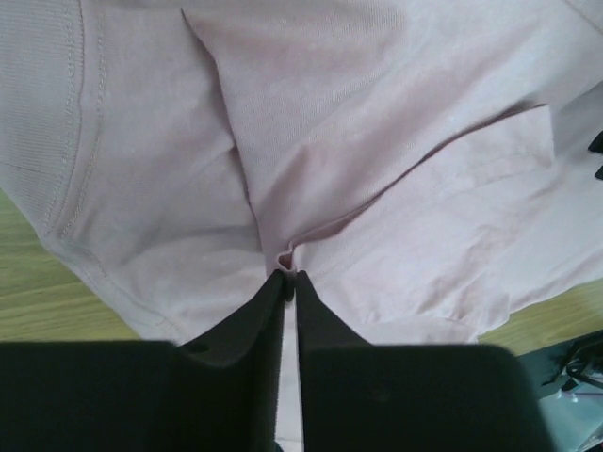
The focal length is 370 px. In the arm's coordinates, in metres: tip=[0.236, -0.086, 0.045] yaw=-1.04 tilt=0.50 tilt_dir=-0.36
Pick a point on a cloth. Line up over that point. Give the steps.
Cloth: pixel (388, 148)
Going straight down, the gripper lands at: (269, 239)
Offset right in the picture ~ 0.058 m
Offset up in the picture ~ 0.036 m
Picture right, in the arm's axes = (cos(yaw), sin(yaw)) = (cos(-1.04), sin(-1.04)) = (0.506, -0.862)
Picture up, in the arm's axes = (-sin(yaw), cos(yaw)) = (0.862, 0.506)
Move = offset right * picture right + offset up * picture up = 0.058 * (0.506, -0.862) + 0.036 * (0.862, 0.506) = (0.060, -0.032) m
Target = tip + move = (0.236, -0.086) + (0.060, -0.032) = (0.296, -0.118) m
Length of the move = sqrt(0.060**2 + (-0.032)**2) = 0.068 m
Lined up to begin with (within 0.02 m)? 0.068 >= 0.02, so no
